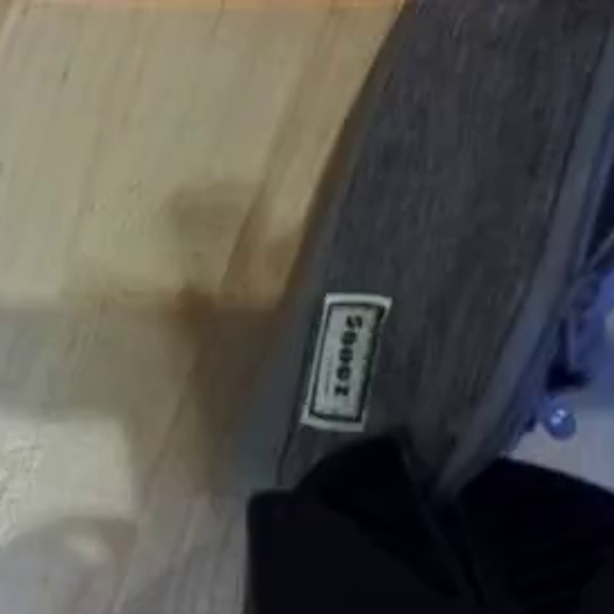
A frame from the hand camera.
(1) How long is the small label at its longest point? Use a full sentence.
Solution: The estimate for the length of the small label is 1.4 inches.
